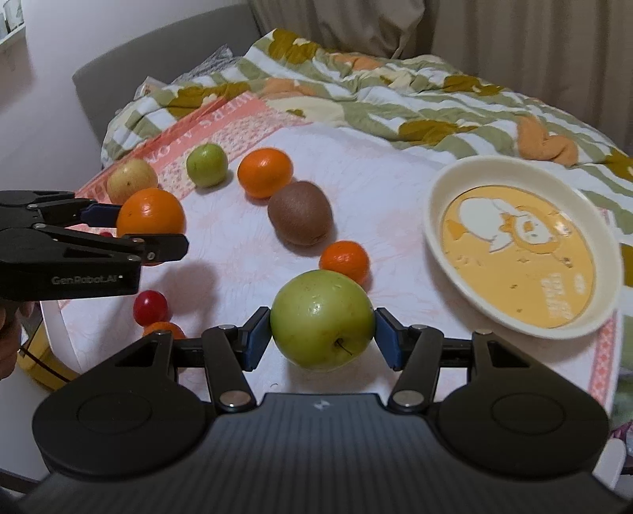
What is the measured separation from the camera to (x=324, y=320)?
11.8 cm

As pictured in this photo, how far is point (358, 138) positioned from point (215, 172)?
0.192 metres

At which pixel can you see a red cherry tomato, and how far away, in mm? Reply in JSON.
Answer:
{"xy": [149, 307], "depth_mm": 204}

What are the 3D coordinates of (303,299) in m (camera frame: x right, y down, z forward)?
(-0.007, 0.024, 0.124)

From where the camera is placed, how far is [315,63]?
0.957 metres

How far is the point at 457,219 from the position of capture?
24.5 centimetres

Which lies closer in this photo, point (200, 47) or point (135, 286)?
point (135, 286)

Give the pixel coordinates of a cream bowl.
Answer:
[439,222]

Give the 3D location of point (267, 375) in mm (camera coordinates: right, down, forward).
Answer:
(-36, 89, 185)

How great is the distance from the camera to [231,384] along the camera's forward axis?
0.064m

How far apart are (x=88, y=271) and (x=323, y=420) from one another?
0.396ft

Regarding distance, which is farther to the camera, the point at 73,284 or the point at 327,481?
the point at 73,284

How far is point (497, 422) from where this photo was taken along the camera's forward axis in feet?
0.140

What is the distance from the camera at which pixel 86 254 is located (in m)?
0.110

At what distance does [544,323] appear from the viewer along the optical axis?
0.547ft

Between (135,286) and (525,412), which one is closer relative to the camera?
(525,412)

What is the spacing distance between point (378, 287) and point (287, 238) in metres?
0.085

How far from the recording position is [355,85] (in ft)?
2.927

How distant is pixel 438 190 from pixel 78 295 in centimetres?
26.6

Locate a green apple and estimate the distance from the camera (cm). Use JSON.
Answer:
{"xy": [323, 318], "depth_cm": 11.8}
